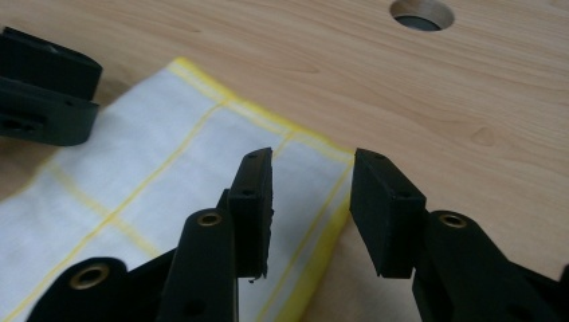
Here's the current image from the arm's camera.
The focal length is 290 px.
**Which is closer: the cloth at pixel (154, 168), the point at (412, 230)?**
The point at (412, 230).

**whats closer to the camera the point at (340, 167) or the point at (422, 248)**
The point at (422, 248).

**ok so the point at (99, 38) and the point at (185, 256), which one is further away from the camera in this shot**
The point at (99, 38).

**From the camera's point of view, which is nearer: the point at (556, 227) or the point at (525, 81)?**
The point at (556, 227).

